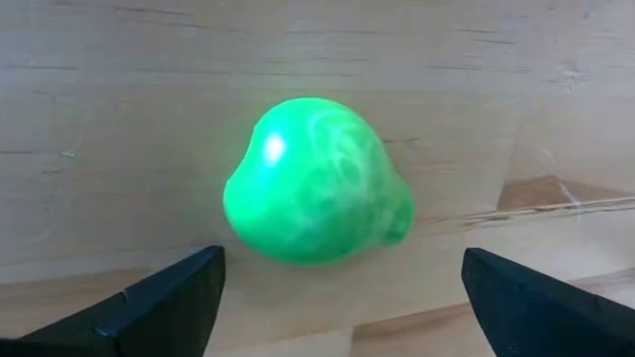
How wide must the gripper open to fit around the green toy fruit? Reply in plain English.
The green toy fruit: about 0.045m.
